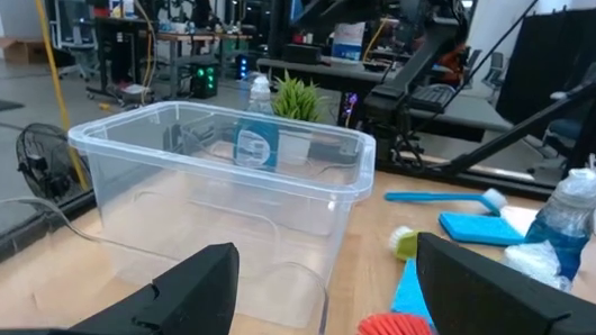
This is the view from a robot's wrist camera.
Along the line the hand is pointing, how far ahead of the fingertips does the bottle near column 561, row 226 lie?
A) 7.2 in
B) 10.9 in
C) 16.5 in
A

The bottle near column 561, row 226 is to the right of the end effector, true?
A) No
B) Yes
B

